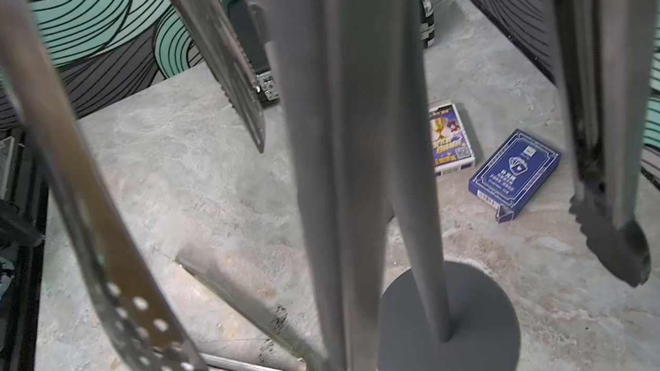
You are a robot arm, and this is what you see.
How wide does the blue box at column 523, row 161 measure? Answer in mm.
around 62 millimeters

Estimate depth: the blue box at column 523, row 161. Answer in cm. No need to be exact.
around 41 centimeters

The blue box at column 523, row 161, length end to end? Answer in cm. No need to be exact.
around 10 centimeters

